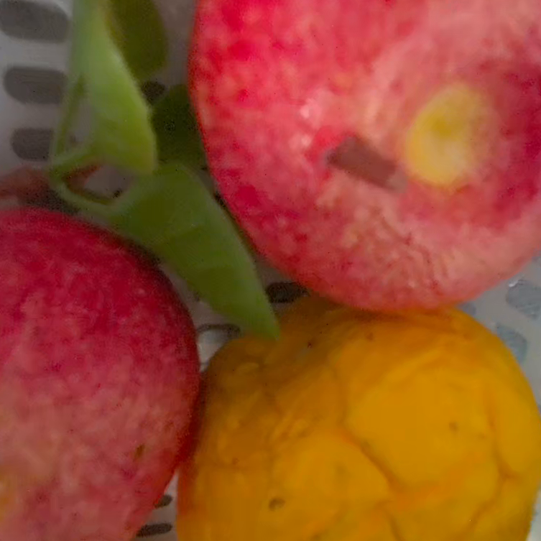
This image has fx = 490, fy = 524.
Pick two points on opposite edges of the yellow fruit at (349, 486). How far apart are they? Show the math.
True size ~ 5.6 cm
Opposite edges: (182, 472), (534, 502)
Size in pixels = sqrt((534 - 182)**2 + (502 - 472)**2) = 353 px
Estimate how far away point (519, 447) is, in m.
0.074
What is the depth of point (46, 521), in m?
0.061
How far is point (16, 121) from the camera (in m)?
0.083
